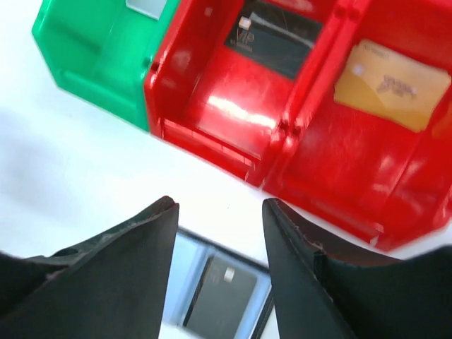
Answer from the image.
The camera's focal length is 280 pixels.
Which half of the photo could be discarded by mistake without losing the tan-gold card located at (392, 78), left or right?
left
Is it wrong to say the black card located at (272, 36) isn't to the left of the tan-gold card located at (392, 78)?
yes
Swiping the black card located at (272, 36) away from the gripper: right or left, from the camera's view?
right
